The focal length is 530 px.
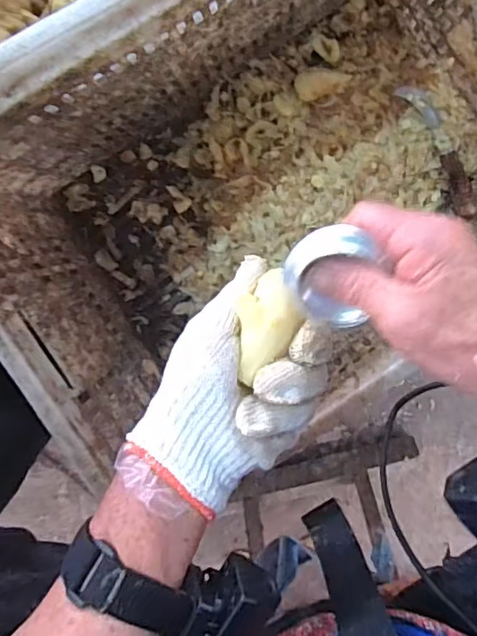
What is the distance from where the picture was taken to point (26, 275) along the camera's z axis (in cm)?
51.1

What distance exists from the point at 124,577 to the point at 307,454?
17.89 inches

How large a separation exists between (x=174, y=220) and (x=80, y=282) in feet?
0.440

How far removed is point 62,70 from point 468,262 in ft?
1.091

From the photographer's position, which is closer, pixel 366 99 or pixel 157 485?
pixel 157 485

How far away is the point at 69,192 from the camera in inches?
26.25

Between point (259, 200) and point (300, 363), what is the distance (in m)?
0.339

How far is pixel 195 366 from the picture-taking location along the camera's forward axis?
12.19 inches

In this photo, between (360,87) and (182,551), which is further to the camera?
(360,87)

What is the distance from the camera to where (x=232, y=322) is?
0.318 m

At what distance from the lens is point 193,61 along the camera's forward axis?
1.652 ft

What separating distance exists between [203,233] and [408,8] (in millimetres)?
360

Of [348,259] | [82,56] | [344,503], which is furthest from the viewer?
[344,503]

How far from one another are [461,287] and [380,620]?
0.208m

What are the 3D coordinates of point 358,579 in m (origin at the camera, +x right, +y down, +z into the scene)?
(0.078, 0.161, 0.362)

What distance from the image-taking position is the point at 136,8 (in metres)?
0.382

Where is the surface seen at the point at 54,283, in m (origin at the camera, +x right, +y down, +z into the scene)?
(-0.179, -0.040, 0.553)

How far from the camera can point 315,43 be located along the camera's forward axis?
60.4 cm

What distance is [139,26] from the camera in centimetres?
38.7

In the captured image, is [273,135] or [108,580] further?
[273,135]

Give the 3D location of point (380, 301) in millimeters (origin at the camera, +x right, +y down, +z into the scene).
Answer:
(70, -9, 256)

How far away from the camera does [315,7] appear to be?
1.794 feet

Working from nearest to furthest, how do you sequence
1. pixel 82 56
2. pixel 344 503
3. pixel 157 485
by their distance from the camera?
1. pixel 157 485
2. pixel 82 56
3. pixel 344 503
